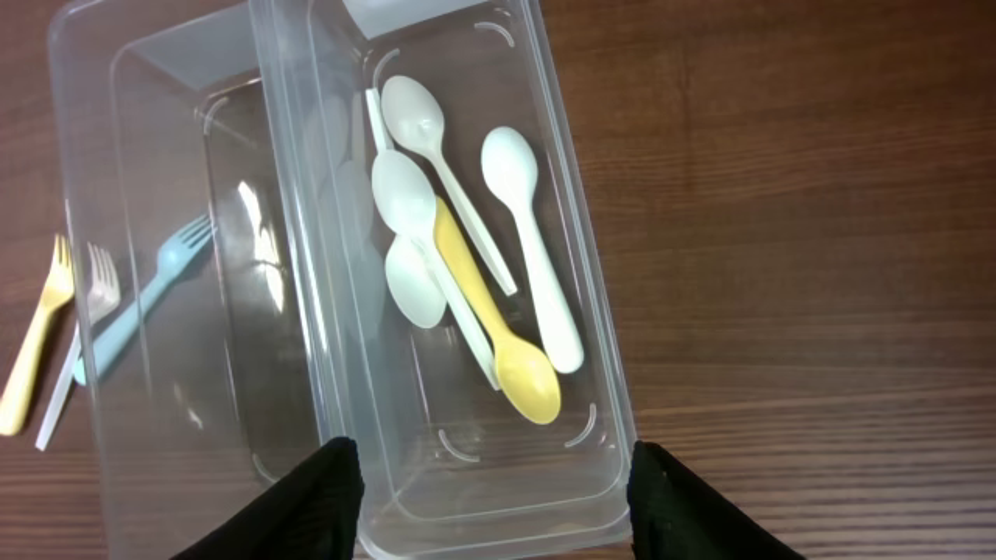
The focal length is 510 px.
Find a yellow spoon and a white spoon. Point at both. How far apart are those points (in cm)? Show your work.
Yellow spoon: at (523, 371), depth ≈ 29.6 cm
White spoon: at (506, 154), depth ≈ 30.8 cm
Gap in the image plane ≈ 13.0 cm
Depth gap = 30.8 - 29.6 = 1.2 cm
Total distance = √(gap in the image plane² + depth gap²) = √(13.0² + 1.2²) = 13.1 cm
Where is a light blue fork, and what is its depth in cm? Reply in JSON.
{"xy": [181, 248], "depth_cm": 36.7}
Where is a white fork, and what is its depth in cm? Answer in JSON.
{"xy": [105, 290], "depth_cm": 37.6}
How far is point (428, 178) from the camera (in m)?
0.34
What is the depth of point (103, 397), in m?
0.37
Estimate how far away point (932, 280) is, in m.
0.28
